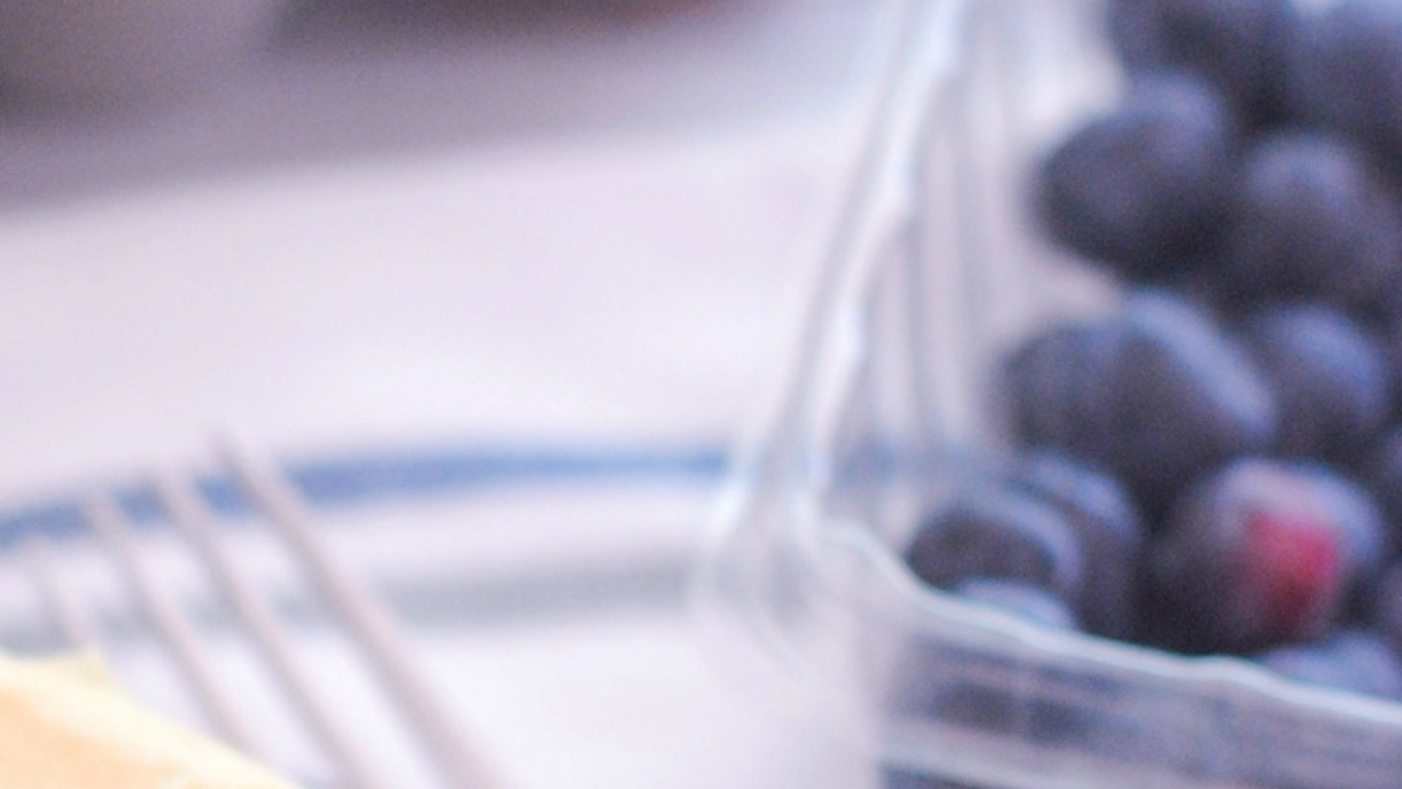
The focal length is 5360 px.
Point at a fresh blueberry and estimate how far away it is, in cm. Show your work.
Location: (1140, 396)
Opposite edges: (1007, 383), (1270, 409)
Size in pixels = √((1270 - 1007)² + (409 - 383)²) = 264 px
Physical size ≈ 2.1 cm
Depth = focal length · physical size / size in pixels = 5360 · 2.1 / 264 = 42.6 cm
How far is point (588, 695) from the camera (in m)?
0.45
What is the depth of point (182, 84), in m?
0.53
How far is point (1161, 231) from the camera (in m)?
0.45
